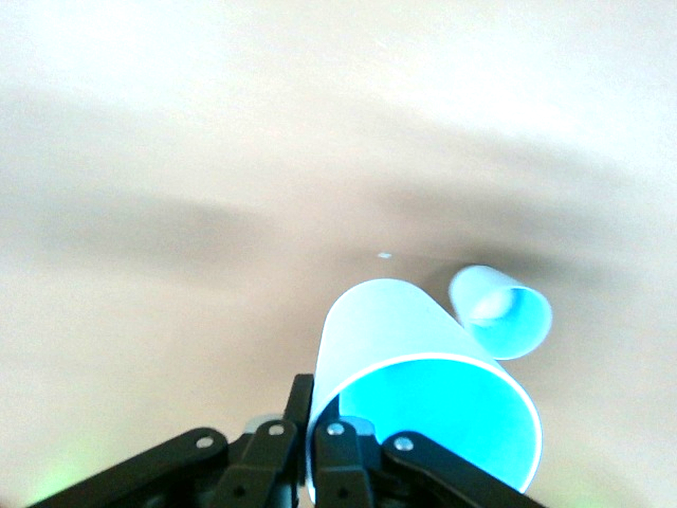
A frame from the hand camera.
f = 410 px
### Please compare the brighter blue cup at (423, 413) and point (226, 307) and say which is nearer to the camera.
The brighter blue cup at (423, 413)

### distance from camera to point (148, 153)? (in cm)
Roughly 38.1 cm

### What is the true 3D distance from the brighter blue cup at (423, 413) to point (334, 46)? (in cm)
Roughly 31.7 cm

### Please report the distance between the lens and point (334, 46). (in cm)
Roughly 36.1 cm

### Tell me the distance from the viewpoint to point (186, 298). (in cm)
Roughly 43.3 cm

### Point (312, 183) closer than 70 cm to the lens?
Yes

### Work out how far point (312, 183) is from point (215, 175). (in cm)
Roughly 9.3 cm

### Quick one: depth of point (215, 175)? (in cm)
Roughly 39.2 cm

